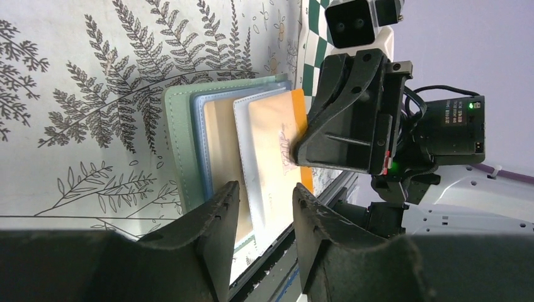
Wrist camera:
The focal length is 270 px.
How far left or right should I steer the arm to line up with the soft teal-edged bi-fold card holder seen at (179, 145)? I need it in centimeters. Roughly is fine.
4 cm left

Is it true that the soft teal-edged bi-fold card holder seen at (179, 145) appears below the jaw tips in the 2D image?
no

